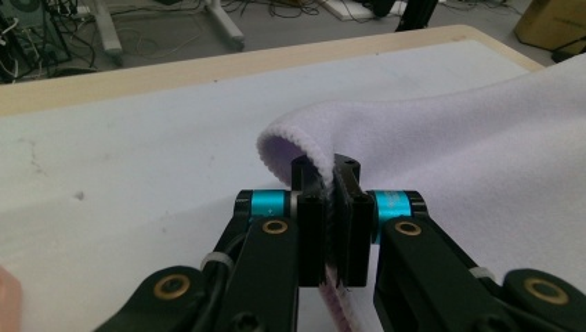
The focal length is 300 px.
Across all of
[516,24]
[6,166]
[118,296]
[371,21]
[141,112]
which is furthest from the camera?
[516,24]

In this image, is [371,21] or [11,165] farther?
[371,21]

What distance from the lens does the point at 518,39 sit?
7.315 ft

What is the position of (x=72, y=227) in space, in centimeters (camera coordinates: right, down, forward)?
(-12.5, 3.5, 16.8)

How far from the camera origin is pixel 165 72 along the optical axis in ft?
0.941

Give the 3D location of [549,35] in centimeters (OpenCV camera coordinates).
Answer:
(182.5, -93.2, 212.4)

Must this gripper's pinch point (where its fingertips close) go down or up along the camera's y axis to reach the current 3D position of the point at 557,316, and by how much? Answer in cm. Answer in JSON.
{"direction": "down", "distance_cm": 1.8}

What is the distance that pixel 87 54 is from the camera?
1.336 m

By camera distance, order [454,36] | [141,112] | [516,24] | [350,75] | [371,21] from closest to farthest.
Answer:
1. [141,112]
2. [350,75]
3. [454,36]
4. [371,21]
5. [516,24]

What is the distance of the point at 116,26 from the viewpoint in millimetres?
1529

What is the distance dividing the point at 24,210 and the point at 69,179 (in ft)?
0.092

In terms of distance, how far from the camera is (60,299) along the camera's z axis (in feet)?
0.473

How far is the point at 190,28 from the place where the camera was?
1.632 meters

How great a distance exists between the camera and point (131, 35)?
1.500 m

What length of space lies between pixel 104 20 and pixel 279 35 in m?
0.889

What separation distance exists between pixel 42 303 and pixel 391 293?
16.3cm

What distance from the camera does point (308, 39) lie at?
176.2 centimetres

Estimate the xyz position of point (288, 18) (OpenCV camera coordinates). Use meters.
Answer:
(-0.033, -0.938, 1.903)

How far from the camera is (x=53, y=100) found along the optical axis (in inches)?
9.43

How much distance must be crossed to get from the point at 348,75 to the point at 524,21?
2.724 metres

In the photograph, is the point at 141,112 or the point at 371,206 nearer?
the point at 371,206

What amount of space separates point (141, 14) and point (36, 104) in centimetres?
175.0

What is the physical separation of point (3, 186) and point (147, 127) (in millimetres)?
89

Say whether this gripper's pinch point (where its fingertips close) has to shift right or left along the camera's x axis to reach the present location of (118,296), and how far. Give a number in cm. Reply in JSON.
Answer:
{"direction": "left", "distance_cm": 9.7}

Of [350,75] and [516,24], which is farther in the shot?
[516,24]

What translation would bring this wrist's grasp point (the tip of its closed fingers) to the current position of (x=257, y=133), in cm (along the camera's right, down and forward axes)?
(-3.8, -3.3, 12.7)

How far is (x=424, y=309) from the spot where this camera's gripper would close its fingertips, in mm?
64
